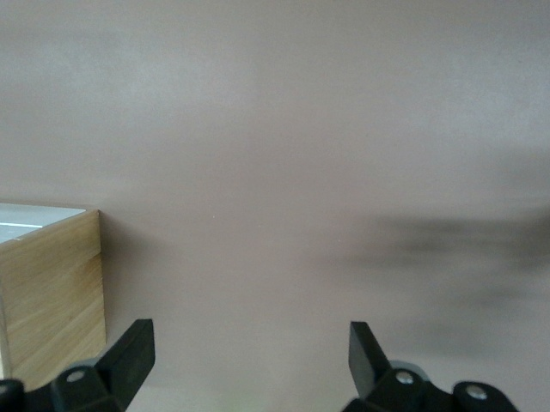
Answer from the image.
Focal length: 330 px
**I'd like the distance from the camera to the spot at x=471, y=148.**
49.3 cm from the camera.

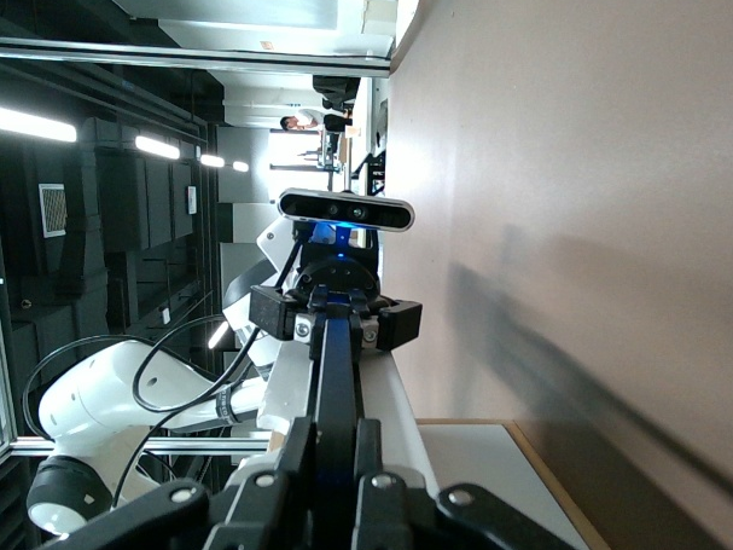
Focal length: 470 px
**I'd like the distance from the camera to the spot at x=618, y=491.**
26.1 cm from the camera.

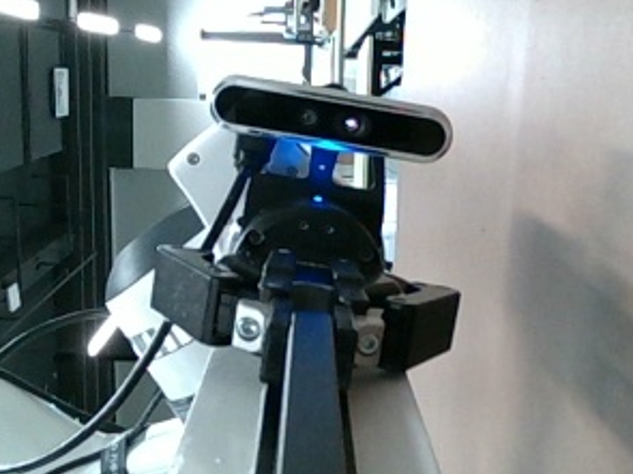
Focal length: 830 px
**I'd like the distance from the camera to the spot at x=520, y=26.**
62.6 cm from the camera.

